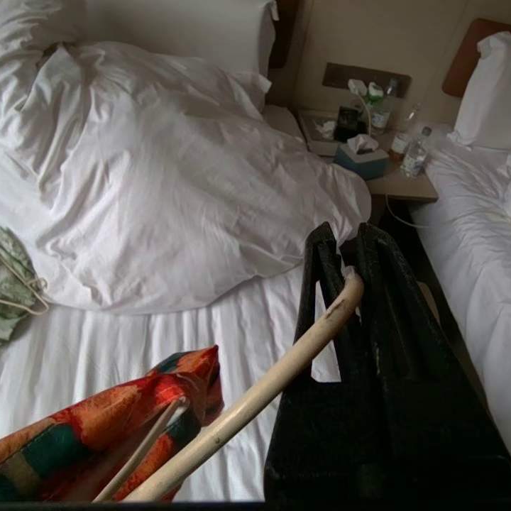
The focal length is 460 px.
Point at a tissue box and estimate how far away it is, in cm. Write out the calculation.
Position in the image: (367, 164)
Opposite edges: (334, 158), (386, 166)
Span in the image = sqrt((386 - 334)**2 + (166 - 158)**2) = 53 px
Real span ~ 18.7 cm
Distance from the camera = focal length * real span / span in the image = 460 * 18.7 / 53 = 162.3 cm
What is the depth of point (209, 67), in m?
1.235
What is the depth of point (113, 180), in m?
0.843
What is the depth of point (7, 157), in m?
0.804
